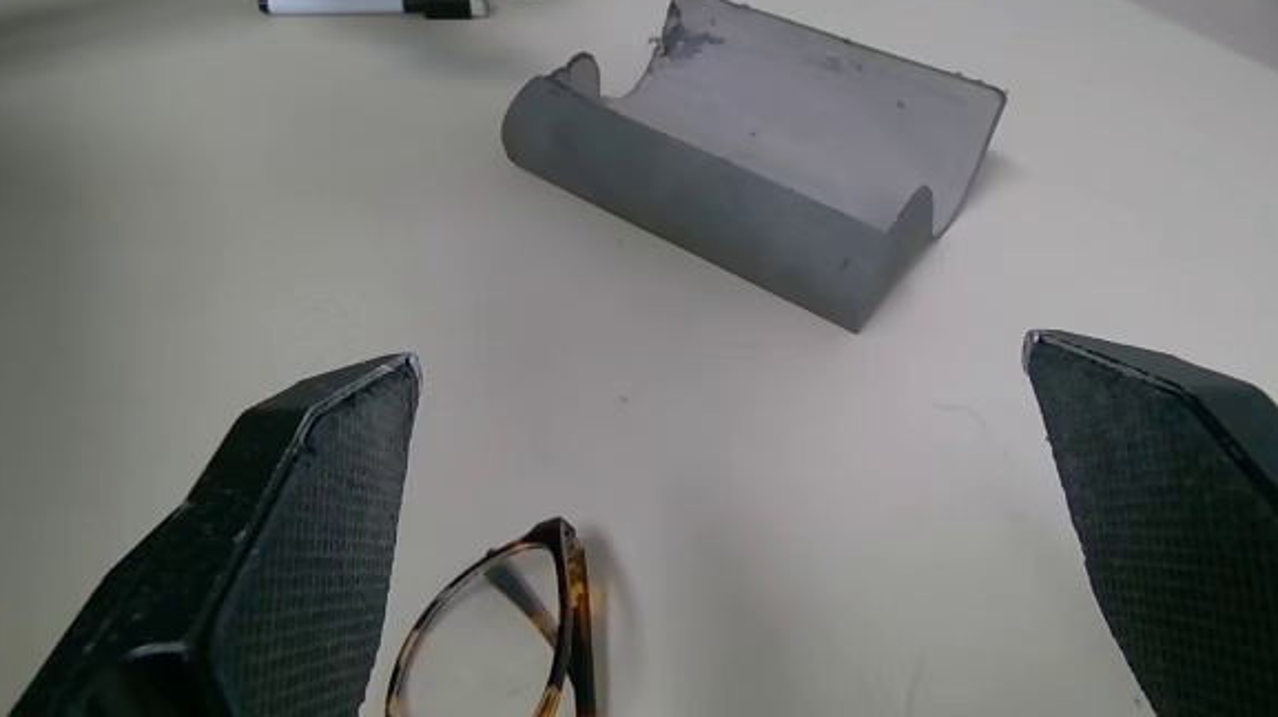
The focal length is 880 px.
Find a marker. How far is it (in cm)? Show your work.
Location: (444, 1)
Opposite edges: (260, 4), (486, 4)
Size in the image = 486 − 260 = 226 px
Real size ≈ 11.0 cm
Depth = focal length × real size ÷ size in the image = 880 × 11.0 ÷ 226 = 42.8 cm
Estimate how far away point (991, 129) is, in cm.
32.9
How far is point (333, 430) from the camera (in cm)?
7.7
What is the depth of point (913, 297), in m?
0.29
